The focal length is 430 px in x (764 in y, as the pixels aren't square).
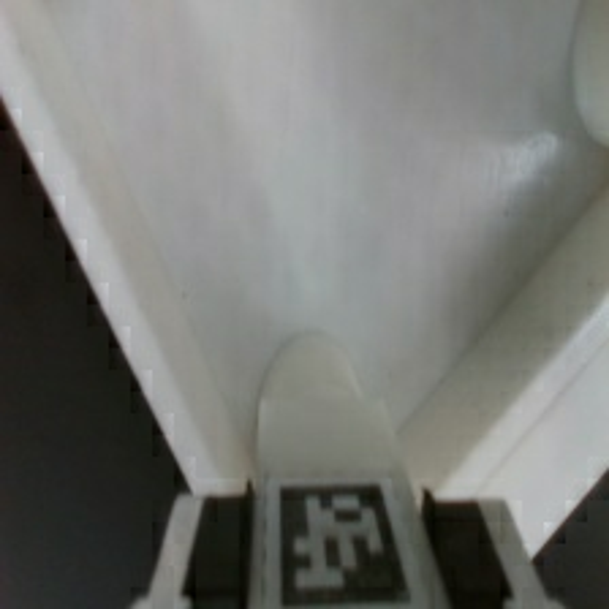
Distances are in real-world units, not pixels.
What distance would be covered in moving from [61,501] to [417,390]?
111 millimetres

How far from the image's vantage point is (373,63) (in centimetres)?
12.1

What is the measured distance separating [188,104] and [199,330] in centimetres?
3.6

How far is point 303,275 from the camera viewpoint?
127 mm

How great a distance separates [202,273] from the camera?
0.403 feet

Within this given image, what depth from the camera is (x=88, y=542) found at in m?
0.133

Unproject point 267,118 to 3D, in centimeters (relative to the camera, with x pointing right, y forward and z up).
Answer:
(-1.1, 11.9, 2.8)

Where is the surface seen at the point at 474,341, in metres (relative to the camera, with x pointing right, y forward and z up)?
(0.053, 0.137, -0.007)

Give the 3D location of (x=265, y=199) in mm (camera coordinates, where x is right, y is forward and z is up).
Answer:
(-12, 122, 16)

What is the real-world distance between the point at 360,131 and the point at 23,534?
4.79 inches

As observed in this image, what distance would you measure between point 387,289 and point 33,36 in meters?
0.097

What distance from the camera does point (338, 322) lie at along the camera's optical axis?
131mm

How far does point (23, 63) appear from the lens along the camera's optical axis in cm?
8.7

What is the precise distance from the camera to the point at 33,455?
0.127m

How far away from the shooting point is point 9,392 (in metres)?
0.123

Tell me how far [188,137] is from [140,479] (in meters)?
0.061

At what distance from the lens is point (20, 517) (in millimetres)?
129

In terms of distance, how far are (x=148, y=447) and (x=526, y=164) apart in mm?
124
